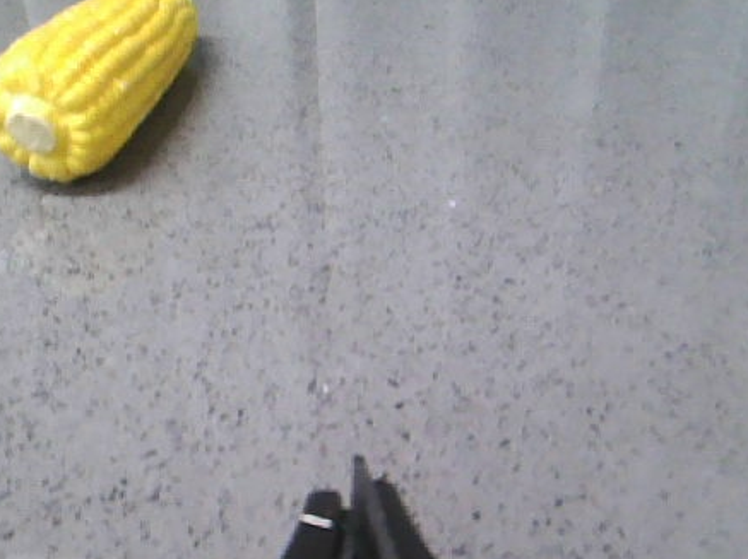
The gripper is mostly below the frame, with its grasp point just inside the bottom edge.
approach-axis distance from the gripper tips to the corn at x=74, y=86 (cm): 20.3
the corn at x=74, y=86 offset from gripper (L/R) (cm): 9.6 left
